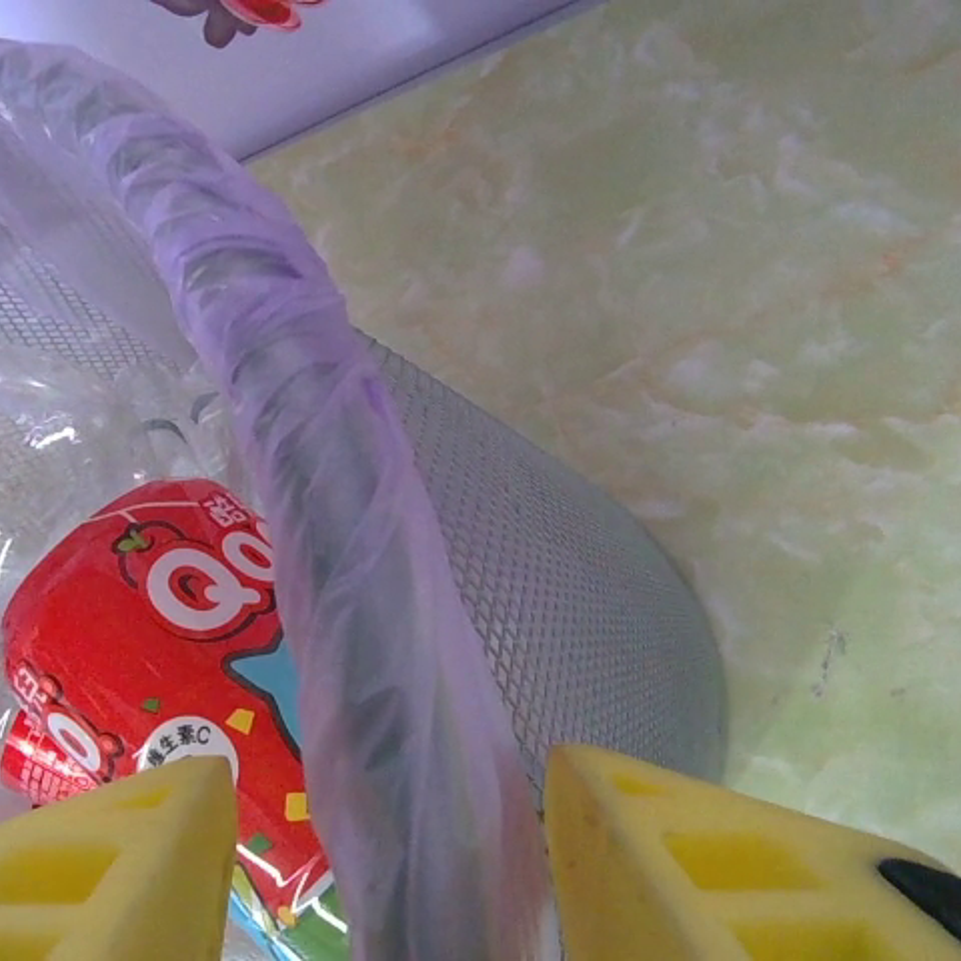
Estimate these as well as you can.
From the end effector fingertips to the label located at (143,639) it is 6.4 cm.
